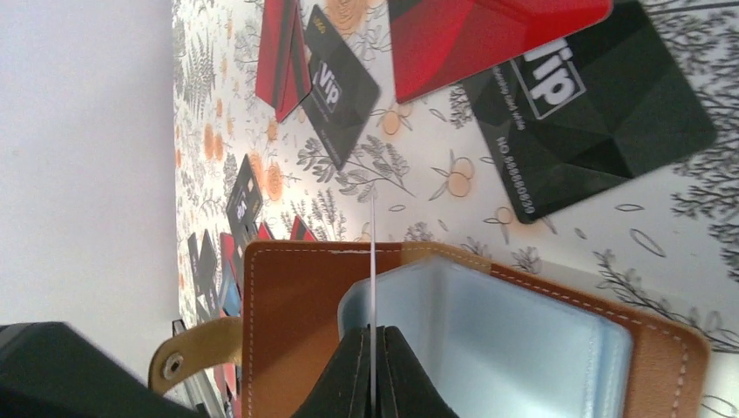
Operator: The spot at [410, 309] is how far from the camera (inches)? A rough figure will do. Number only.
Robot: 6
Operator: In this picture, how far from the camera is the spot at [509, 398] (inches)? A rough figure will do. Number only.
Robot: 5
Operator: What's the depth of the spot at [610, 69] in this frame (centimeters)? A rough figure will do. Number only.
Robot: 10
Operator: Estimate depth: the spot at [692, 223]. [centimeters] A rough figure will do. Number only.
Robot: 9
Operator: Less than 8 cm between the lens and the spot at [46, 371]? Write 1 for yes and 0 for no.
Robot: 0
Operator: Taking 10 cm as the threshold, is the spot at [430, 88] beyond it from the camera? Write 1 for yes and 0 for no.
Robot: 1
